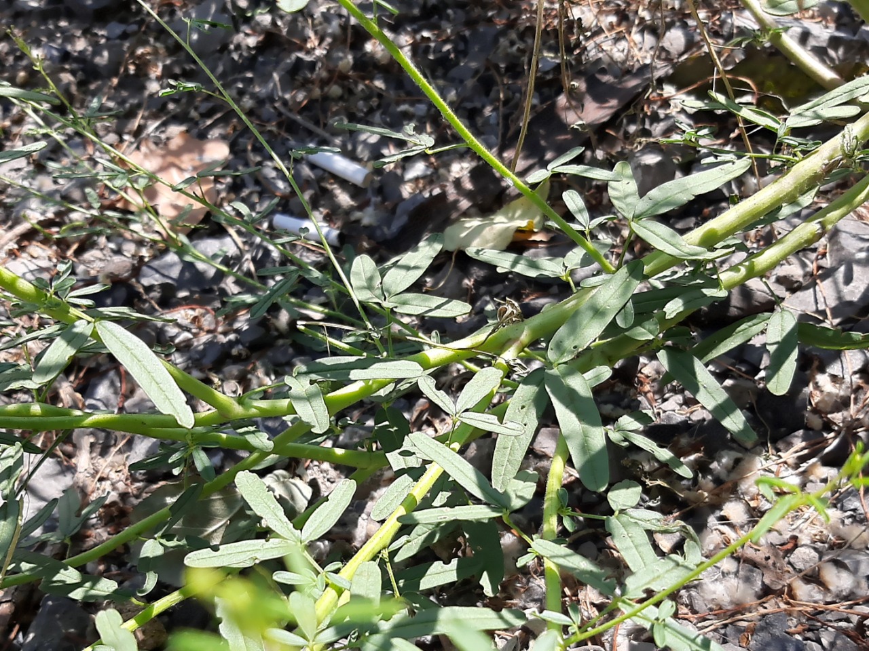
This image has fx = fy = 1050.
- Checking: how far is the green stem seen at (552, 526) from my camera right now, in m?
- 0.257 m
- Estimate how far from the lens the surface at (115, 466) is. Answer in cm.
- 37.4 cm
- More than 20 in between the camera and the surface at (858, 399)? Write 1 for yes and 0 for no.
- 0
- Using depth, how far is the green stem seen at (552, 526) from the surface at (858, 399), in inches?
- 5.0 in
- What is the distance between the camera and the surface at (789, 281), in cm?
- 35.8 cm
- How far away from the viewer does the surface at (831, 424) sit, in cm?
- 32.5 cm
